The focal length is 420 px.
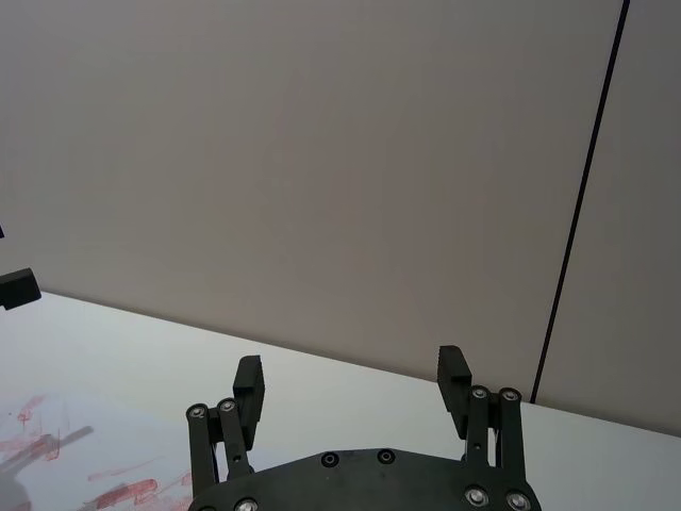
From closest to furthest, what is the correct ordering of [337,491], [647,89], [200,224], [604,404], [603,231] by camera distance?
[337,491] < [647,89] < [603,231] < [604,404] < [200,224]

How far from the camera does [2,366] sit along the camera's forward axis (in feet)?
1.47

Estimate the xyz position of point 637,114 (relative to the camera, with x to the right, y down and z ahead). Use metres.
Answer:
(0.259, -0.124, 0.363)

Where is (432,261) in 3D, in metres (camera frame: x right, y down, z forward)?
(0.096, 0.006, 0.447)

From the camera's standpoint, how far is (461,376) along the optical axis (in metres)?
0.15

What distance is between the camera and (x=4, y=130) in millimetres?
558

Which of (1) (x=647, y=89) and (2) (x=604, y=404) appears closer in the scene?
(1) (x=647, y=89)

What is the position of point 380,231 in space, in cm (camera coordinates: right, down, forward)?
(4.1, -2.6, 45.4)

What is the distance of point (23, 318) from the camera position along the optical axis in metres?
0.54

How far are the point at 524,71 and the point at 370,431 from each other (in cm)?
35.8

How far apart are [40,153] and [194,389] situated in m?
0.39

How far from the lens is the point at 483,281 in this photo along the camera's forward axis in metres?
0.44

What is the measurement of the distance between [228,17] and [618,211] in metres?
0.44

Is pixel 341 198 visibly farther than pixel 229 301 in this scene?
No

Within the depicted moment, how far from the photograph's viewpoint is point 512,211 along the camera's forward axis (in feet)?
1.35

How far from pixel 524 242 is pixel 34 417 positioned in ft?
1.63

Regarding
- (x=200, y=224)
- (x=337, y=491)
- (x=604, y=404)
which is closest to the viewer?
(x=337, y=491)

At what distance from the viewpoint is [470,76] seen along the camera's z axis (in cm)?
39.2

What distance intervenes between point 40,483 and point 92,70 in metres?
0.44

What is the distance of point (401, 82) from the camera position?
41.0cm

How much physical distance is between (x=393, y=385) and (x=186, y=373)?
22.2 centimetres

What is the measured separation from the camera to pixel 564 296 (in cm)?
42.0

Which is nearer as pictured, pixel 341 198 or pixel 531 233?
pixel 531 233
